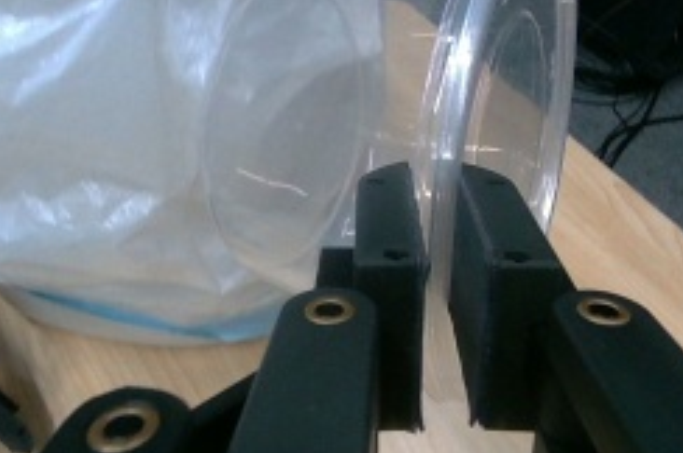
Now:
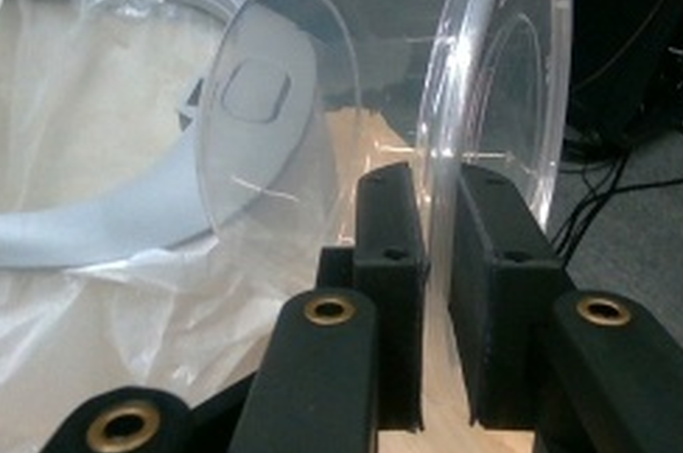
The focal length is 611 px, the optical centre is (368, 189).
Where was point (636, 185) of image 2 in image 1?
[669, 117]
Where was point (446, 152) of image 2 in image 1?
moved
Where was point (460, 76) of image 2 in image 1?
moved
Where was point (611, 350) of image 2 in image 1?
on the gripper
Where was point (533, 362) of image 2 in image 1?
on the gripper
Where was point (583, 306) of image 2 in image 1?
on the gripper
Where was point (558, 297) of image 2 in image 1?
on the gripper
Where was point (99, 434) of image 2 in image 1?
on the gripper
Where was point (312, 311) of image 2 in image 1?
on the gripper
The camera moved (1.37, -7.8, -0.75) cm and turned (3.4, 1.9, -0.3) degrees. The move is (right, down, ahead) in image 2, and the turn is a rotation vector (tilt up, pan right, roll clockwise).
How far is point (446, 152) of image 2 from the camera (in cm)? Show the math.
In image 1: it moved, so can't triangulate
Depth by eye ~ 9.7 cm
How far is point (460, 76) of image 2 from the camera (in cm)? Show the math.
In image 1: it moved, so can't triangulate
Depth by eye ~ 9.6 cm
